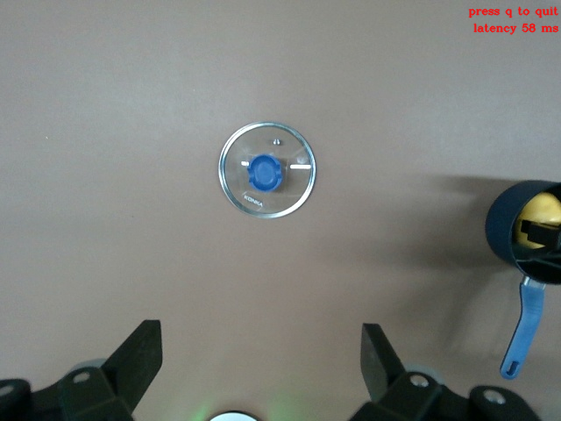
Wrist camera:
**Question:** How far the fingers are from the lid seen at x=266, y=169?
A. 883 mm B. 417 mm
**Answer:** B

